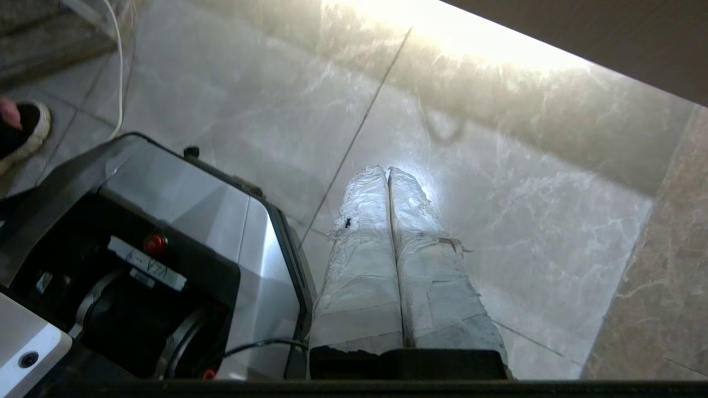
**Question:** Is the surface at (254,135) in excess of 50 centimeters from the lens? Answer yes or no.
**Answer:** yes

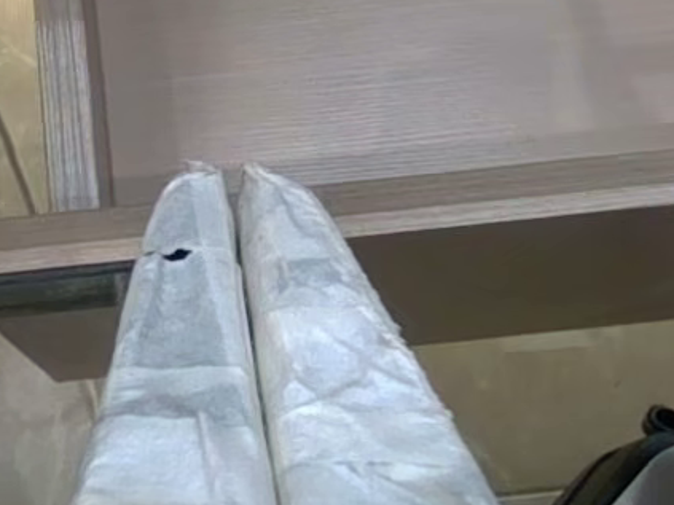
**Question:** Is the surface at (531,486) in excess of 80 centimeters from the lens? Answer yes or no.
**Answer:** no

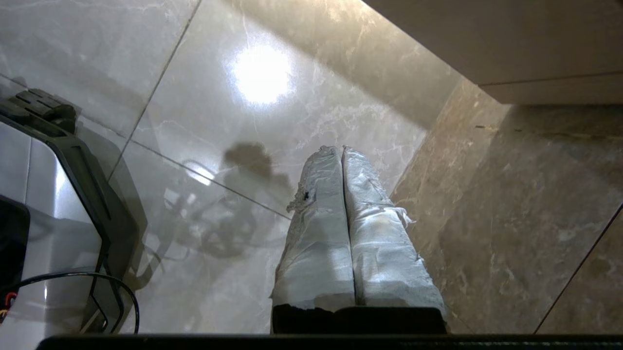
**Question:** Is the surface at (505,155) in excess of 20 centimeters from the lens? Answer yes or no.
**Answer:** yes

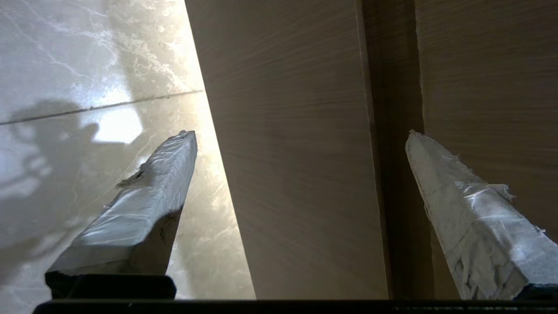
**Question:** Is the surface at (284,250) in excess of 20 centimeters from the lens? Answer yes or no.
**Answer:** yes

